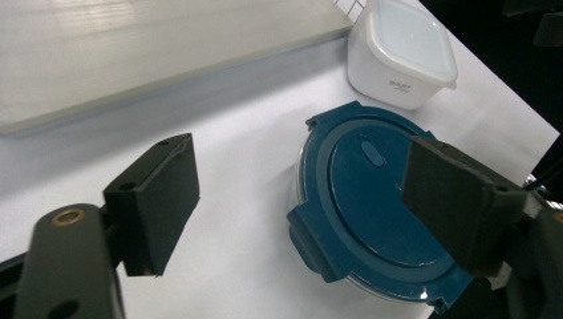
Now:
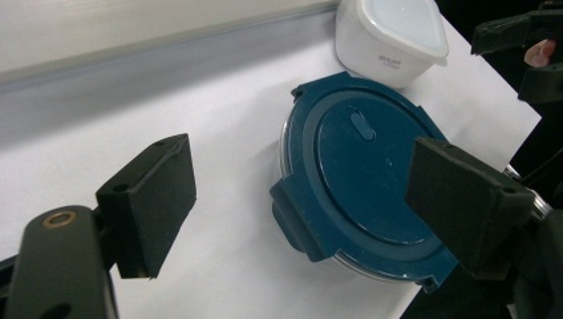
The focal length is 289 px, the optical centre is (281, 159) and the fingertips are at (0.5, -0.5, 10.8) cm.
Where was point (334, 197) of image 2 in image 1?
[346, 222]
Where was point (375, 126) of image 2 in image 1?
[385, 153]
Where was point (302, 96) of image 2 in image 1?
[315, 126]
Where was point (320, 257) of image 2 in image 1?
[334, 278]
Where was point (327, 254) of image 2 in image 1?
[340, 276]
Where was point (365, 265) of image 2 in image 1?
[377, 286]
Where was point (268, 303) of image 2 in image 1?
out of view
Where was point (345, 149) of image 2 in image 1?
[356, 176]
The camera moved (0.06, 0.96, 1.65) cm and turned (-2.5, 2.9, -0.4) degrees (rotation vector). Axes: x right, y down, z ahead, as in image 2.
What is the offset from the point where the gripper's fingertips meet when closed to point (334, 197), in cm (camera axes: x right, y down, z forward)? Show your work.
In image 1: (346, 222)
Lens distortion: small
Corrected for the turn = (346, 222) rotated by (2.5, -2.9, 0.4) degrees = (330, 209)
Shift in y = 209 − 197 = 12 px
Pixels from centre = 209 − 159 = 50 px
Depth = (focal length × move down − pixels from centre × move ahead) ÷ shift = (289 × 0.96 − 50 × 1.65) ÷ 12 = (277.44 − 82.5) ÷ 12 = 194.94 ÷ 12 = 16.2 cm
Right of the camera = (x − centre x) × depth ÷ focal length = (334 − 281) × 16.2 ÷ 289 = 3.0 cm
Down from the camera = (y − centre y) × depth ÷ focal length = (197 − 159) × 16.2 ÷ 289 = 2.1 cm
Offset = (right, down, depth) − fingertips = (3.0, 2.1, 16.2) − (0.5, -0.5, 10.8) = (2.5, 2.6, 5.4) cm
Is that point where the fingertips would close? no
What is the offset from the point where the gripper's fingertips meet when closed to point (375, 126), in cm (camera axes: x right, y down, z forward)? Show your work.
In image 1: (385, 153)
Lens distortion: small
Corrected for the turn = (385, 153) rotated by (2.5, -2.9, 0.4) degrees = (369, 141)
Shift in y = 141 − 126 = 15 px
Pixels from centre = 141 − 159 = -18 px
Depth = (focal length × move down − pixels from centre × move ahead) ÷ shift = (289 × 0.96 − (-18) × 1.65) ÷ 15 = (277.44 − (-29.7)) ÷ 15 = 307.14 ÷ 15 = 20.5 cm
Right of the camera = (x − centre x) × depth ÷ focal length = (375 − 281) × 20.5 ÷ 289 = 6.7 cm
Down from the camera = (y − centre y) × depth ÷ focal length = (126 − 159) × 20.5 ÷ 289 = -2.3 cm
Offset = (right, down, depth) − fingertips = (6.7, -2.3, 20.5) − (0.5, -0.5, 10.8) = (6.2, -1.8, 9.7) cm
Is that point where the fingertips would close? no
